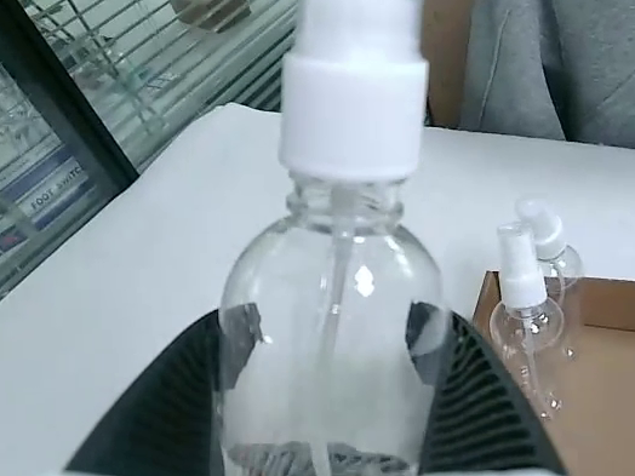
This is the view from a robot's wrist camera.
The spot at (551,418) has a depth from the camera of 32.2 centimeters.
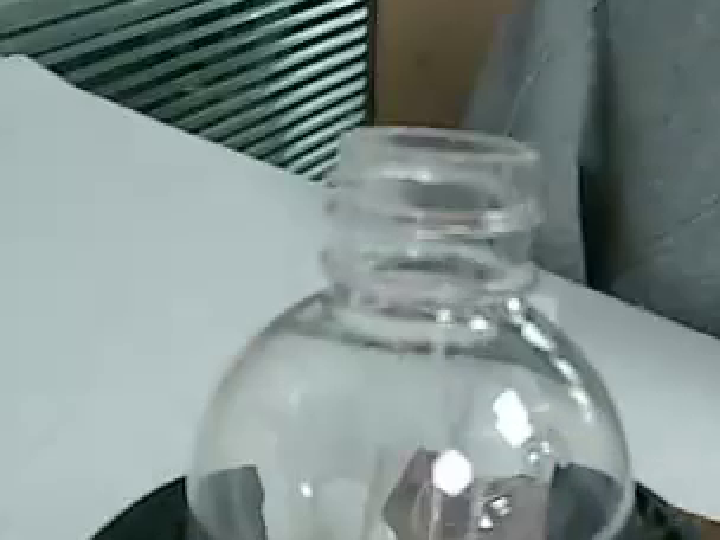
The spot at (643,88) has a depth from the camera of 52.5 centimeters.
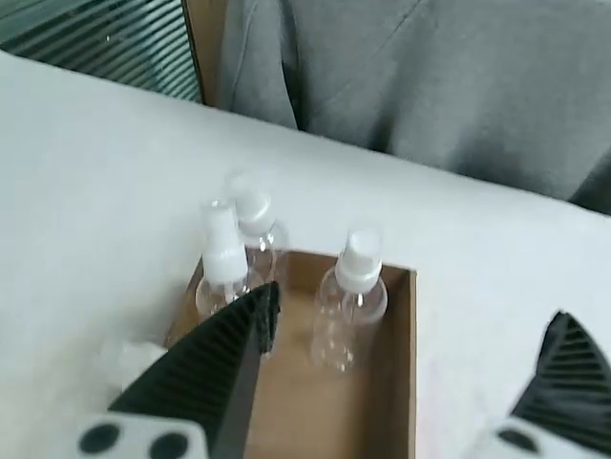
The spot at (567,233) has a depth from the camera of 37.8 centimeters.
